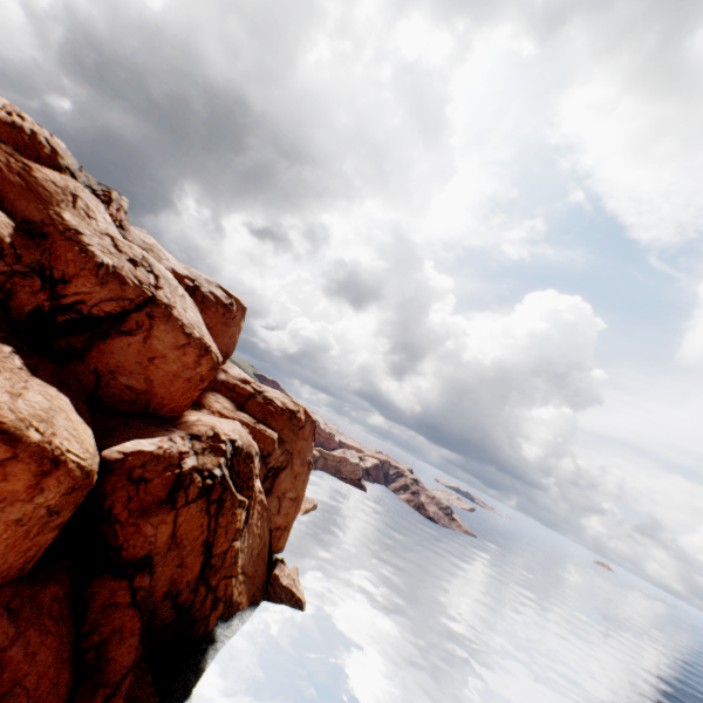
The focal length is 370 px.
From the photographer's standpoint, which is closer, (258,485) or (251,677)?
(251,677)

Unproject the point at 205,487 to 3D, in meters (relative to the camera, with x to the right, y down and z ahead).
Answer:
(-11.17, 10.46, 28.44)

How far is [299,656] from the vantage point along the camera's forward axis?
34813 mm

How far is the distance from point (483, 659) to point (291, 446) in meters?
39.5

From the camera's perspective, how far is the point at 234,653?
3144 cm

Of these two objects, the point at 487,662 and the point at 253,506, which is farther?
the point at 487,662

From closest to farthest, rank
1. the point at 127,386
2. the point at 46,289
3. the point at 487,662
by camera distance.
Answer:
the point at 46,289, the point at 127,386, the point at 487,662

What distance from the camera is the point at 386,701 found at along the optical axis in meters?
34.9

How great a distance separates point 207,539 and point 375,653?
1024 inches

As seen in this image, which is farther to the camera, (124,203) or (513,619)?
(513,619)

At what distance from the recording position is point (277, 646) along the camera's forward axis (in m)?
34.7

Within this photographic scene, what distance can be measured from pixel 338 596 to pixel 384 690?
45.0ft

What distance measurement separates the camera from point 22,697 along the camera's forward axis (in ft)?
56.5

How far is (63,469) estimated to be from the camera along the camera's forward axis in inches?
771

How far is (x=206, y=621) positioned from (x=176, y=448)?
15128 mm

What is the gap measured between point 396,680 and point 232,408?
3414 centimetres

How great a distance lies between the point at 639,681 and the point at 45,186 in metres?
122

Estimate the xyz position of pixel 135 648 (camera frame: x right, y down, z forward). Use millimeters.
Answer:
(-13045, 17920, 22390)

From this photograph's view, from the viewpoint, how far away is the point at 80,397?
2480cm

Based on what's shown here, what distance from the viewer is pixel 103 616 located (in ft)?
72.5

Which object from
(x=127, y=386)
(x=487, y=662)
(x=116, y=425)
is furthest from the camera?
(x=487, y=662)

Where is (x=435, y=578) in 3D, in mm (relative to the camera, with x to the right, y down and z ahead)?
(16507, 45046, 74676)

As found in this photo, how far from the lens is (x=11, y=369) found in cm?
2034
